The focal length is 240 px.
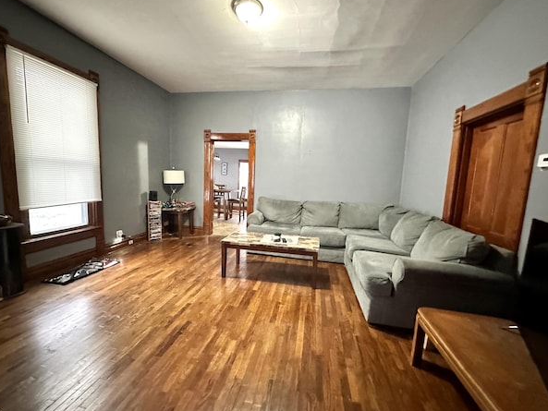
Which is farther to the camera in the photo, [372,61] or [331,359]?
[372,61]

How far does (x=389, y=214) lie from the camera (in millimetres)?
3787

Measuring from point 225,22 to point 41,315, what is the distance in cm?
325

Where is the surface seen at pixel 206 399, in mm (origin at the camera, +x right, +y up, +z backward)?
(-382, -1095, -1342)

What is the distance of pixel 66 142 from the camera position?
2.92m

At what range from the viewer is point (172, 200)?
198 inches

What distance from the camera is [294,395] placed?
1395 millimetres

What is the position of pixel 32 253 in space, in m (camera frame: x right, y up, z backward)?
(-2.68, -0.54, -2.63)

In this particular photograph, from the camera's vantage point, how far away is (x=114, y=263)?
322 cm

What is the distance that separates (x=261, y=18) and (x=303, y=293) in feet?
9.56

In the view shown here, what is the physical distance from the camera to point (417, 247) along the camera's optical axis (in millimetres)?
2533

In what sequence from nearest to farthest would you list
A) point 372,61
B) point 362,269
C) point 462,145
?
1. point 362,269
2. point 462,145
3. point 372,61

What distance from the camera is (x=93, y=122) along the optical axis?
3.26 metres

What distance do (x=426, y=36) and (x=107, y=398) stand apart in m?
4.13

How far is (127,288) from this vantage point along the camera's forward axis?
102 inches

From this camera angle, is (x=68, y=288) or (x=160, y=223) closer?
(x=68, y=288)

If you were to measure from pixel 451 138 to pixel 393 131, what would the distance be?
1.49m

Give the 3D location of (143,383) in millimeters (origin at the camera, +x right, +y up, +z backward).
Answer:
(-782, -1070, -1421)

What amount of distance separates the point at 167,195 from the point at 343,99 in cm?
394

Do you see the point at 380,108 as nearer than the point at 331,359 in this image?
No

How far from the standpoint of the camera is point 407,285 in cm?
194

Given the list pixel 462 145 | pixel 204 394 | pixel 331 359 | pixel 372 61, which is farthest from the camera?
pixel 372 61

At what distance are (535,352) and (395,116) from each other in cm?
391
